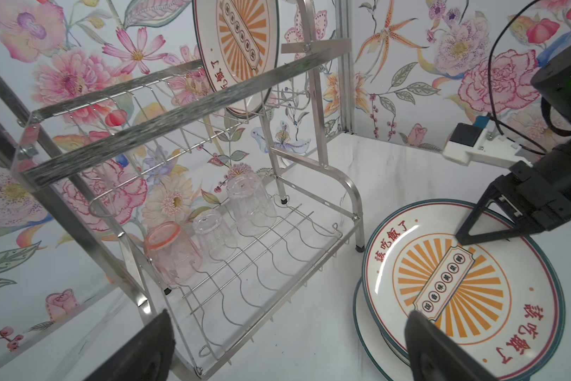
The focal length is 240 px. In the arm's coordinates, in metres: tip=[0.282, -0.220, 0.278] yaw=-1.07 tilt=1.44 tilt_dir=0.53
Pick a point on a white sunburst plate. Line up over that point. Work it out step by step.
White sunburst plate: at (486, 291)
Going straight down, the gripper lands: below the picture
Error right in the picture ≈ 0.210 m
Error up in the picture ≈ 0.122 m
Picture right, in the arm's axes = (cos(yaw), sin(yaw)) = (cos(-1.07), sin(-1.07)) = (0.480, -0.877)
Picture up, in the arm's axes = (-sin(yaw), cos(yaw)) = (0.877, 0.480)
Move = error right × picture right + error up × picture up = 0.210 × (0.480, -0.877) + 0.122 × (0.877, 0.480) = (0.208, -0.126) m
Target = tip + move = (0.282, -0.220) + (0.208, -0.126) = (0.490, -0.346) m
Distance to move = √(0.208² + (-0.126)²) = 0.243 m
Lined up already (within 0.02 m)? 0.243 ≥ 0.02, so no
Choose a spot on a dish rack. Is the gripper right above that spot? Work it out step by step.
Dish rack: at (235, 291)
Going straight down, the gripper lands: below the picture
Error right in the picture ≈ -0.145 m
Error up in the picture ≈ 0.214 m
Picture right, in the arm's axes = (cos(yaw), sin(yaw)) = (cos(-1.07), sin(-1.07)) = (0.480, -0.877)
Picture up, in the arm's axes = (-sin(yaw), cos(yaw)) = (0.877, 0.480)
Move = error right × picture right + error up × picture up = -0.145 × (0.480, -0.877) + 0.214 × (0.877, 0.480) = (0.118, 0.230) m
Target = tip + move = (0.282, -0.220) + (0.118, 0.230) = (0.400, 0.010) m
Distance to move = √(0.118² + 0.230²) = 0.259 m
Lined up (within 0.02 m)? 0.259 ≥ 0.02, so no
